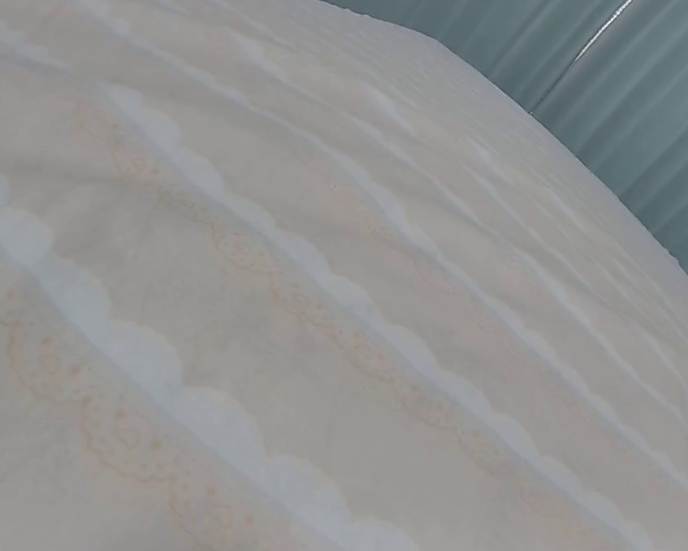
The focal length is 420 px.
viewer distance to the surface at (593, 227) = 51.4 centimetres
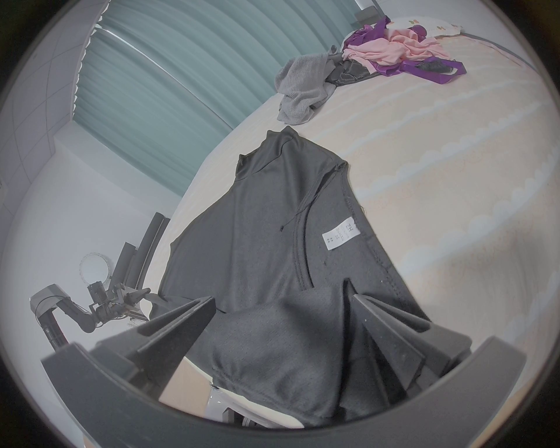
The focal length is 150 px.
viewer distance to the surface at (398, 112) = 14.4 centimetres
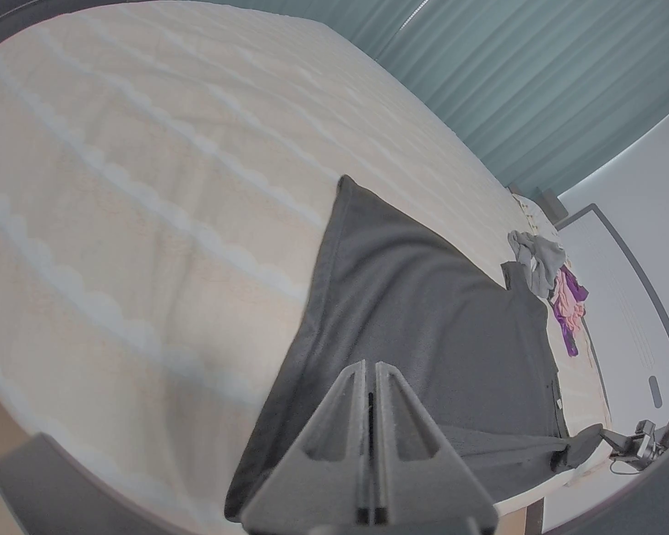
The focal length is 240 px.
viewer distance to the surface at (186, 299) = 13.5 centimetres
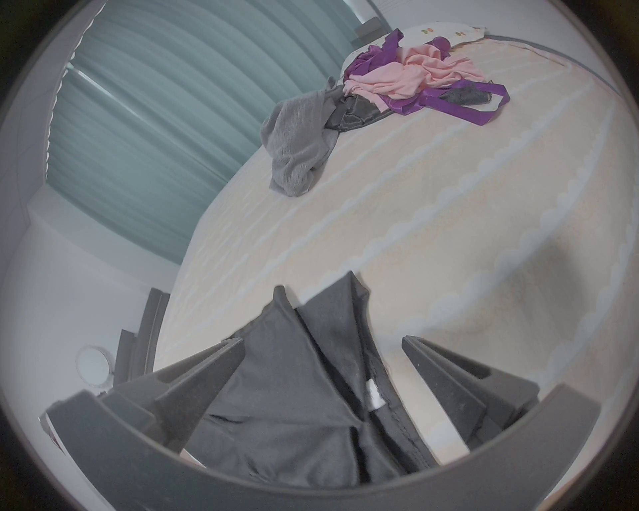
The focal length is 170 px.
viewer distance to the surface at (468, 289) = 9.6 centimetres
